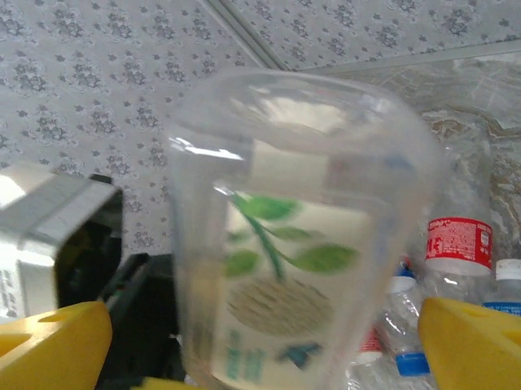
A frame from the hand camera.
Is the white cap seen at (507, 267) to the right of the robot's fingers? (yes/no)
yes
Which lateral side of the fingertips, as seen in the photo, is the white-capped bottle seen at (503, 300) on?
right
